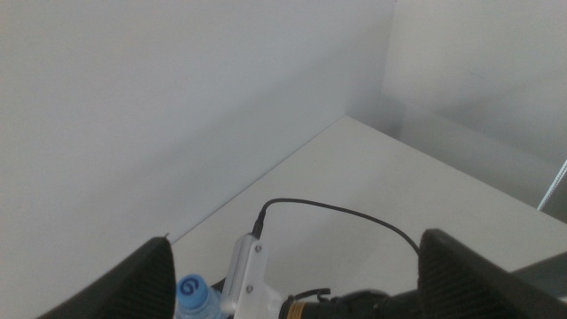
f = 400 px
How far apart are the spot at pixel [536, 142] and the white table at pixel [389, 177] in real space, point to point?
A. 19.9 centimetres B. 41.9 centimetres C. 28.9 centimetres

C

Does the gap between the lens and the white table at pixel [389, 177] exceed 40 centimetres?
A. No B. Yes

B

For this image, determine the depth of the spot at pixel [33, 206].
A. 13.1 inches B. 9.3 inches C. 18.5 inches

C

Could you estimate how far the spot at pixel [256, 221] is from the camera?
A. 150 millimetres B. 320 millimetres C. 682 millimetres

C

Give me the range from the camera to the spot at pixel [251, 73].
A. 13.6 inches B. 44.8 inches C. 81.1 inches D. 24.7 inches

D

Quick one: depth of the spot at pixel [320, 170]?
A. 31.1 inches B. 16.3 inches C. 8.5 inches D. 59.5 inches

A

